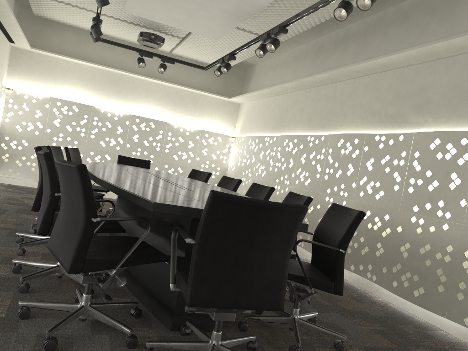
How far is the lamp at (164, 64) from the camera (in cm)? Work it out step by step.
Endpoints: (158, 71), (174, 60)
Actual span ~ 25.5 cm
Span in the image = sqrt((174 - 158)**2 + (71 - 60)**2) = 19 px
Focal length ~ 410 px
Distance from the camera = focal length * actual span / span in the image = 410 * 25.5 / 19 = 550.3 cm
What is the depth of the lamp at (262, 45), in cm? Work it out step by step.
Endpoints: (267, 32), (259, 57)
Actual span ~ 23.4 cm
Span in the image = sqrt((267 - 259)**2 + (57 - 32)**2) = 26 px
Distance from the camera = focal length * actual span / span in the image = 410 * 23.4 / 26 = 369.0 cm
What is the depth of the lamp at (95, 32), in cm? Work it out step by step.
Endpoints: (92, 23), (98, 41)
Actual span ~ 19.6 cm
Span in the image = sqrt((98 - 92)**2 + (41 - 23)**2) = 19 px
Distance from the camera = focal length * actual span / span in the image = 410 * 19.6 / 19 = 422.9 cm
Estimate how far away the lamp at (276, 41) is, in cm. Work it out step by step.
Endpoints: (283, 27), (268, 51)
Actual span ~ 24.2 cm
Span in the image = sqrt((283 - 268)**2 + (51 - 27)**2) = 28 px
Distance from the camera = focal length * actual span / span in the image = 410 * 24.2 / 28 = 354.4 cm
